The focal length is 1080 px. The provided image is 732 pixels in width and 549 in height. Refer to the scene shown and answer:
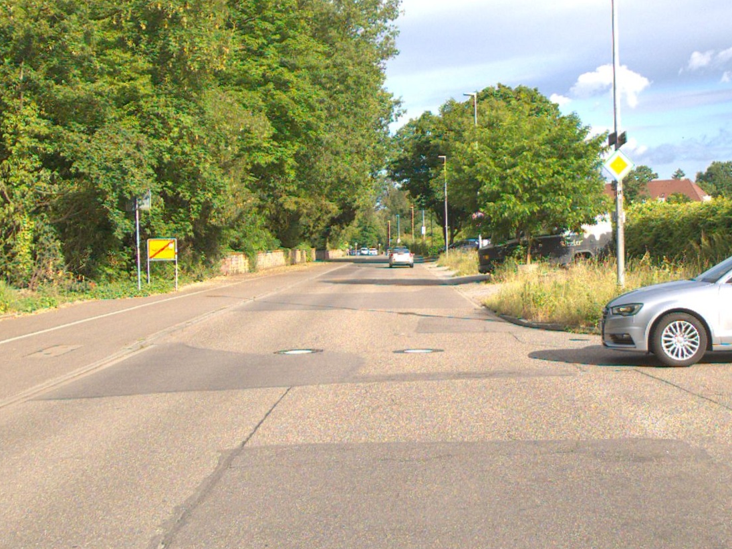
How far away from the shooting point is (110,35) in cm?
4374

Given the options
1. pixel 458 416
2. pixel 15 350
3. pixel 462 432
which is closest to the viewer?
pixel 462 432

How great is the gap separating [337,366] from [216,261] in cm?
4201

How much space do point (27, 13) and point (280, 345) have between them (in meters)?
25.6

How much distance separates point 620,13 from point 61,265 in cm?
1936

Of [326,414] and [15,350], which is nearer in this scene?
[326,414]

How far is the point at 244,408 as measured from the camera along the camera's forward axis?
33.3 ft

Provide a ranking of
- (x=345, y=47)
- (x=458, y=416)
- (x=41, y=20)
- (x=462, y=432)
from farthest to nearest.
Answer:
(x=345, y=47)
(x=41, y=20)
(x=458, y=416)
(x=462, y=432)

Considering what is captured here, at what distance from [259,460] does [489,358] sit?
23.7 feet

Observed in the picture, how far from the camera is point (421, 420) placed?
29.1ft

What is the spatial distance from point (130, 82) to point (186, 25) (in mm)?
3489

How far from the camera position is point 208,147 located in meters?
39.2

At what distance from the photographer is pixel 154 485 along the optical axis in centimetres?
700

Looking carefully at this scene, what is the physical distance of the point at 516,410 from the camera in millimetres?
9479

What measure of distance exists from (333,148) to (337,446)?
59095 mm

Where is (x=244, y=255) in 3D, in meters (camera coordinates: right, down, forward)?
(-7.11, -1.10, 63.46)

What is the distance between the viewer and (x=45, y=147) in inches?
1349

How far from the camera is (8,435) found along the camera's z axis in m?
9.49

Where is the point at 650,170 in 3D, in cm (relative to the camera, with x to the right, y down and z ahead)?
(510, -177, 1917)

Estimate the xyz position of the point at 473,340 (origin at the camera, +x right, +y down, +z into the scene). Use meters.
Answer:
(1.76, 1.03, 17.67)

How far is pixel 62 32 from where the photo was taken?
33.2m

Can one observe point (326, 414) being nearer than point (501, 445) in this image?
No

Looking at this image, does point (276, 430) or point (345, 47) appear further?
point (345, 47)
